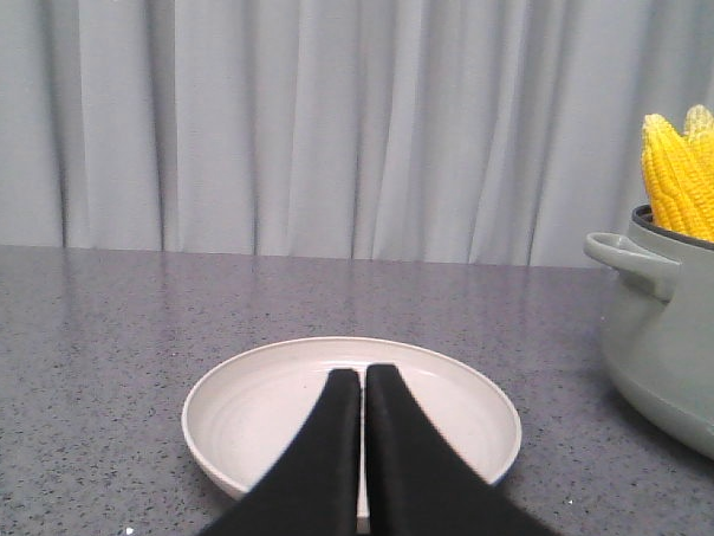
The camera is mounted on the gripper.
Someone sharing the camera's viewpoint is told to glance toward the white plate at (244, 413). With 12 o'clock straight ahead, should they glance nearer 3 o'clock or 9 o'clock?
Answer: 9 o'clock
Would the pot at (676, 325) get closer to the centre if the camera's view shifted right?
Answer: yes
